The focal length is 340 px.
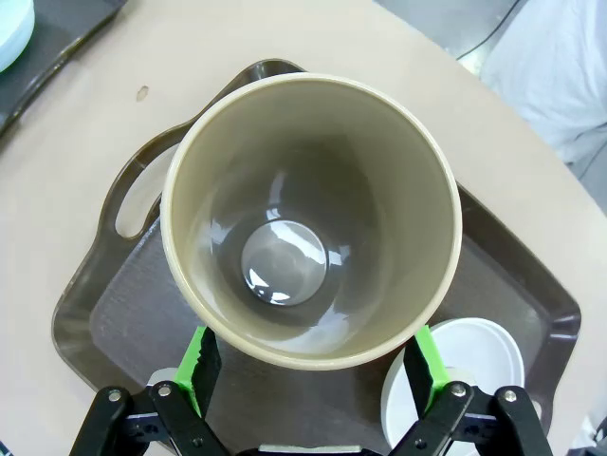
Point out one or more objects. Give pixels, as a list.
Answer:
- tall brown handleless cup [311,234]

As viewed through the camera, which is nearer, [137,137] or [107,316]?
[107,316]

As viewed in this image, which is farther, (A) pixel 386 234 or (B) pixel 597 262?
(B) pixel 597 262

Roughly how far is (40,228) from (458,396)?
1.022 ft

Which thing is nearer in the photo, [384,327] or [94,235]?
[384,327]

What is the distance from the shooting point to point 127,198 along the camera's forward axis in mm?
246

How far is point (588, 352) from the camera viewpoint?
0.911ft

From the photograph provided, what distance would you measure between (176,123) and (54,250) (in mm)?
148

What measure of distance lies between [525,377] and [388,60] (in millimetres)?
332

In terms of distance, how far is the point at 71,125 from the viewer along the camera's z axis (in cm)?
25.0

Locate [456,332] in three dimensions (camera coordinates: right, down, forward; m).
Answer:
(0.107, 0.068, 0.220)

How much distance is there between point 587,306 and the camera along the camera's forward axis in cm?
28.5

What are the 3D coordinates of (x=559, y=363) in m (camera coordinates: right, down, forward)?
(0.245, 0.123, 0.251)

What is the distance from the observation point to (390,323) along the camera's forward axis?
0.103 meters

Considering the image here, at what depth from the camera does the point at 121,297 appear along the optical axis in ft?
0.757

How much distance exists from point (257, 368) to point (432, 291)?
0.175 metres

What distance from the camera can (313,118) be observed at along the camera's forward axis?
0.119m

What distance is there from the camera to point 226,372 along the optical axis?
0.759ft
